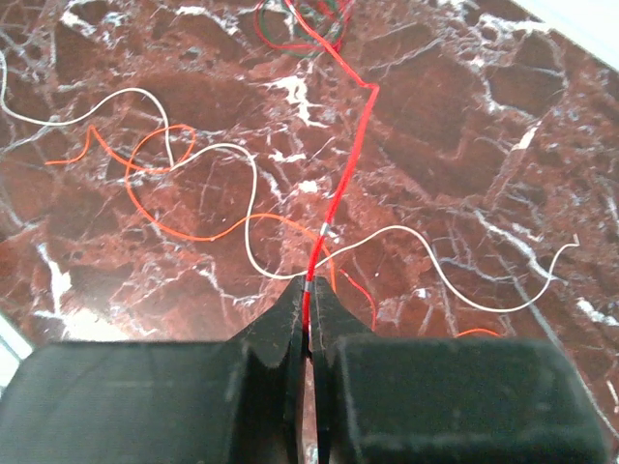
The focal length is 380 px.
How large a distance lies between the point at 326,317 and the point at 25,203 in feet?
1.554

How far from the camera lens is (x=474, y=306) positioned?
0.406 m

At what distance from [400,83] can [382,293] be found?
0.260 m

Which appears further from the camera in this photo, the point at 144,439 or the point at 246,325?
the point at 246,325

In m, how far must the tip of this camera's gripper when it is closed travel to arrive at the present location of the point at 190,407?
0.115

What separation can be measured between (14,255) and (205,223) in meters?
0.213

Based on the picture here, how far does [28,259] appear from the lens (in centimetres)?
41.5

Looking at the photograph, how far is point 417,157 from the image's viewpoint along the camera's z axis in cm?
44.6

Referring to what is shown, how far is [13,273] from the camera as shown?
1.349 feet

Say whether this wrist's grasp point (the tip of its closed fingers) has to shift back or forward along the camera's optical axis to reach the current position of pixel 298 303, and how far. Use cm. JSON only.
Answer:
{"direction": "back", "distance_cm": 4.1}

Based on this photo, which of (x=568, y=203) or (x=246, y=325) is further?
(x=568, y=203)

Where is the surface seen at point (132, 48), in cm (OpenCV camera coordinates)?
(-22.8, -23.7, 47.7)

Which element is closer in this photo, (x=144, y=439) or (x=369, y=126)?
(x=144, y=439)

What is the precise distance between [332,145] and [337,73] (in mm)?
98

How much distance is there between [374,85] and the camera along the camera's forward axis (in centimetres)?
46.7

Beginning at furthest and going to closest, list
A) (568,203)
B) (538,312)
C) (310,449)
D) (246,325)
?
(568,203), (538,312), (246,325), (310,449)

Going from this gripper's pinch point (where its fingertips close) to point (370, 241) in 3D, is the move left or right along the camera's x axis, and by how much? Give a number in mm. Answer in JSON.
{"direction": "right", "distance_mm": 71}

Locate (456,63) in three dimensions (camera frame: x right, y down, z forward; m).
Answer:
(0.183, -0.217, 0.474)

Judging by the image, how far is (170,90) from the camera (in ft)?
1.522

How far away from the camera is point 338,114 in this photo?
45.8cm

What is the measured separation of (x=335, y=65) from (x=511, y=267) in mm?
318

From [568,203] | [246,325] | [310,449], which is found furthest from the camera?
[568,203]

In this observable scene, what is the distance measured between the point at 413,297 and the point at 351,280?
0.069 meters

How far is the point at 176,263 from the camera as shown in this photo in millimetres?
415

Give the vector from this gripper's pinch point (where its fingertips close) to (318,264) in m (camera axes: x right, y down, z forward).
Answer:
(0.013, 0.014, 0.265)

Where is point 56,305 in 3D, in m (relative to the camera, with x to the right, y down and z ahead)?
(-0.275, 0.076, 0.403)

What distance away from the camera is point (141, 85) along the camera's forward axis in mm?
465
